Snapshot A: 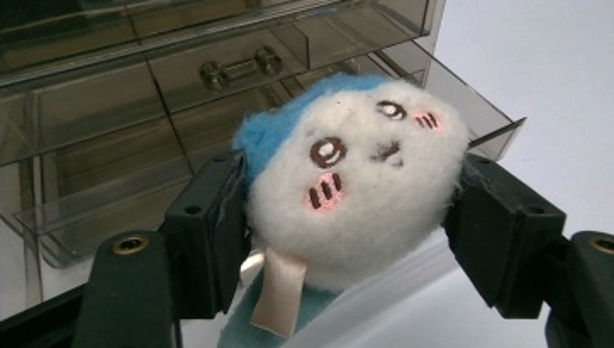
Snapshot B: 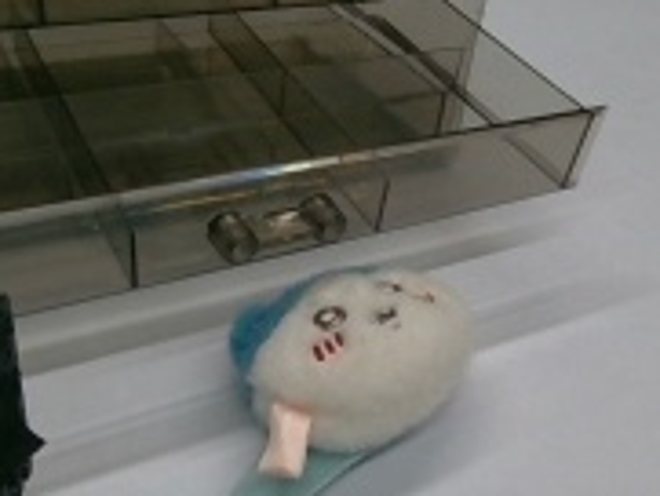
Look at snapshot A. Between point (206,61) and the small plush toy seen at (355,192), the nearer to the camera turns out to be the small plush toy seen at (355,192).
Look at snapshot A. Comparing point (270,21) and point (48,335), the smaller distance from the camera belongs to point (48,335).
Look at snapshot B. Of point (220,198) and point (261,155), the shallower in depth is point (220,198).
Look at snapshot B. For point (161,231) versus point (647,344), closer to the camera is point (161,231).
